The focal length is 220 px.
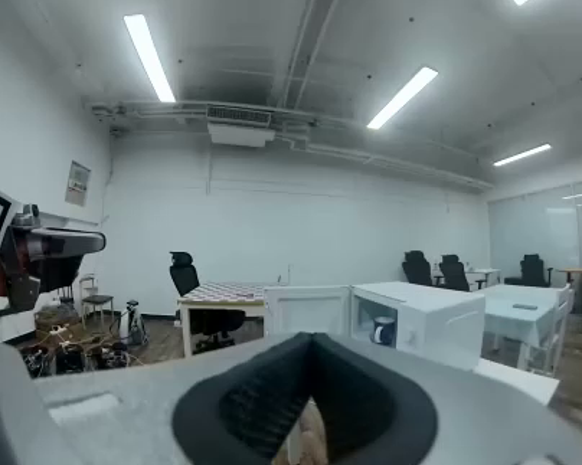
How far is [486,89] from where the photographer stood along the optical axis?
7.955 feet

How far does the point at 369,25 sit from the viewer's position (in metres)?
1.862

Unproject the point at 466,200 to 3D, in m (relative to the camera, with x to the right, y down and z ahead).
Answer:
(4.602, -0.819, 4.665)

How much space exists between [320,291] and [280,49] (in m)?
2.831

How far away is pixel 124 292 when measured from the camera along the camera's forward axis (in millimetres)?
3231

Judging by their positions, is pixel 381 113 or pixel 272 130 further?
pixel 272 130

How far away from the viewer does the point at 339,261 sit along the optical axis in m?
3.904

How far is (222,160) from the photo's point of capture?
12.003 feet

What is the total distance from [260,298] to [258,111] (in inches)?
98.87

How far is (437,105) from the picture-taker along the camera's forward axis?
3166mm

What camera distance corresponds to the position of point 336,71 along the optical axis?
106.23 inches

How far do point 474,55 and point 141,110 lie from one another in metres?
5.068

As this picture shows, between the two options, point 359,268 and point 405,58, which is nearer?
point 405,58

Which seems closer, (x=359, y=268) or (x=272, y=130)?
(x=272, y=130)

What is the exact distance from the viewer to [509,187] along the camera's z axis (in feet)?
12.733

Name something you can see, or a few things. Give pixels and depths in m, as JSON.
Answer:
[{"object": "cup", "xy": [385, 330], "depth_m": 0.752}]

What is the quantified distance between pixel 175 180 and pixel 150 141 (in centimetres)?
93.3

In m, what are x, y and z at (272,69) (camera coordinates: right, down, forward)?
(-0.286, -2.214, 2.546)
